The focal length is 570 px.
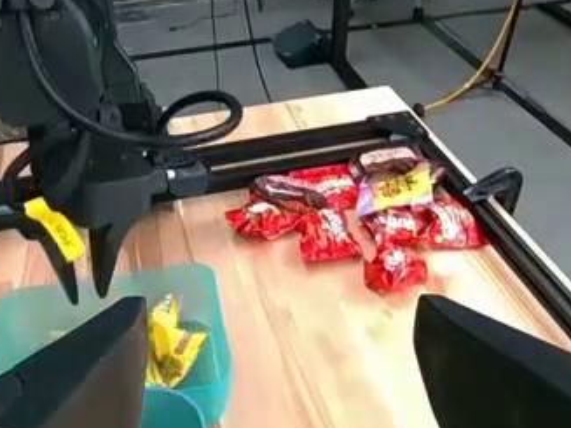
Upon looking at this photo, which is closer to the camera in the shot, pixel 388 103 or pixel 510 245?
pixel 510 245

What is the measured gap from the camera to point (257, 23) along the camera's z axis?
3.18m

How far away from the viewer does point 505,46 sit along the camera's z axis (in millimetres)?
2588

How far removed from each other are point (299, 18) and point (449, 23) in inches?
32.22

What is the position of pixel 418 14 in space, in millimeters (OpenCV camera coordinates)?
(733, -1112, 3246)

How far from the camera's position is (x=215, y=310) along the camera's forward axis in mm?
477

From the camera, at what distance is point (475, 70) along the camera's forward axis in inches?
109.26

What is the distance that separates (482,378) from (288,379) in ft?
1.36

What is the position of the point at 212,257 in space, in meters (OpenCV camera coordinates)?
(-0.078, 0.046, 0.590)

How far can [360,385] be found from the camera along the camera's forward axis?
1.575ft

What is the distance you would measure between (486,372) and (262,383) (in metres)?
0.41

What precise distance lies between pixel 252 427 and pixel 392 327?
0.16m

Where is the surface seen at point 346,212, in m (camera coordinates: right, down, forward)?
(0.067, -0.002, 0.645)

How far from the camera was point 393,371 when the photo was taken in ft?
1.61

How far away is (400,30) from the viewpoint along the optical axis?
3.14 metres

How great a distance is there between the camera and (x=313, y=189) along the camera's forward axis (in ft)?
2.11

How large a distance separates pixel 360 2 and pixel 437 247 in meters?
3.06

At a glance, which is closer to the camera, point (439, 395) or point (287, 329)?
point (439, 395)

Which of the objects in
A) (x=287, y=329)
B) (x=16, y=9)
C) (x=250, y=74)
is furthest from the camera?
(x=250, y=74)

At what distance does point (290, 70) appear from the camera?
2748mm

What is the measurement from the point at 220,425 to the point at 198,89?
2.31 meters

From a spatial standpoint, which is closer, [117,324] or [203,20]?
[117,324]

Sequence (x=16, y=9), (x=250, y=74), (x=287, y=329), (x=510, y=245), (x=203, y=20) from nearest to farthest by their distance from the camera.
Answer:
1. (x=16, y=9)
2. (x=287, y=329)
3. (x=510, y=245)
4. (x=250, y=74)
5. (x=203, y=20)
